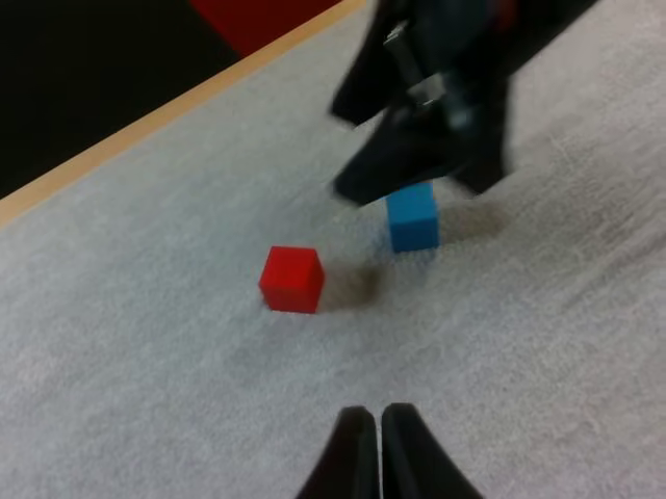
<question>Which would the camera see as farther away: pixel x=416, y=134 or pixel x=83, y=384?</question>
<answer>pixel x=83, y=384</answer>
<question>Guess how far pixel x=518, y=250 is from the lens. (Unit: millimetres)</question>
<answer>approx. 525mm</answer>
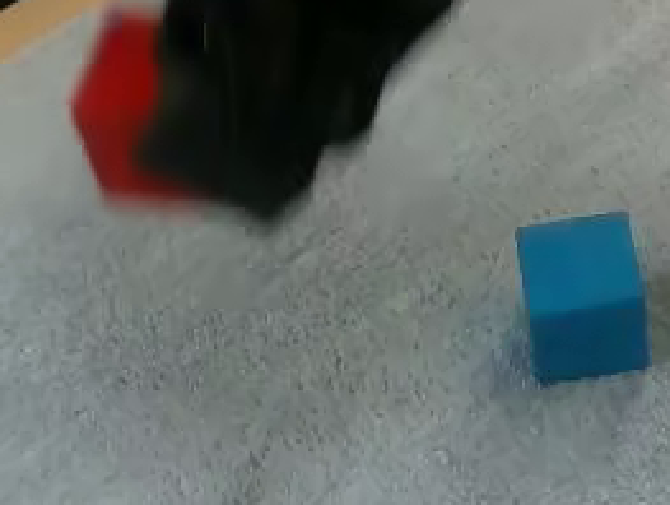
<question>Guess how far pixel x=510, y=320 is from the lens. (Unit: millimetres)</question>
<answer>approx. 565mm</answer>
